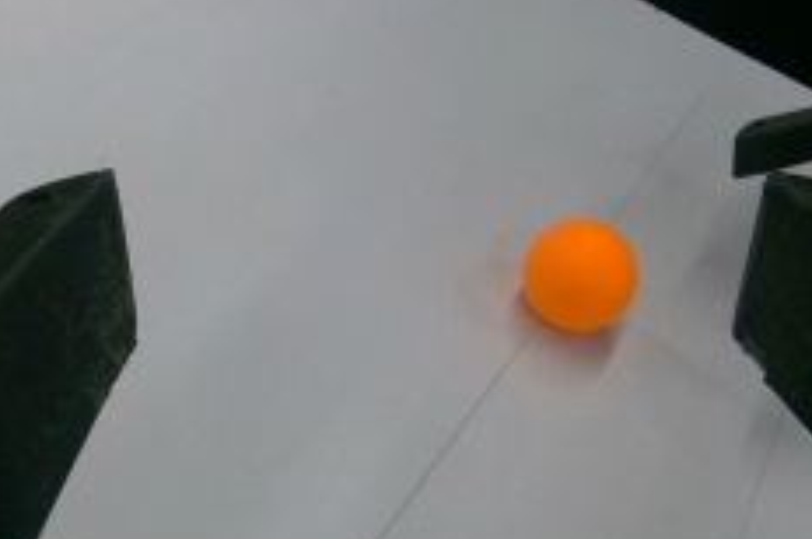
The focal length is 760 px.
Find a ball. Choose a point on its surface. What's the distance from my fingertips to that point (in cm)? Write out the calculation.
Where the fingertips would meet: pixel (421, 247), depth ≈ 10.8 cm
Ball: pixel (582, 274), depth ≈ 25.5 cm
Ahead = object depth − fingertip depth = 25.5 − 10.8 = 14.7 cm
Right of the fingertips ≈ 6.1 cm
Down from the fingertips ≈ 0.3 cm
Straight-line distance = √(ahead² + right² + down²) = √(14.7² + 6.1² + 0.3²) = 15.9 cm
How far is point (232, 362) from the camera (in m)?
0.241
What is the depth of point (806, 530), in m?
0.251
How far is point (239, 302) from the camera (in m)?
0.256
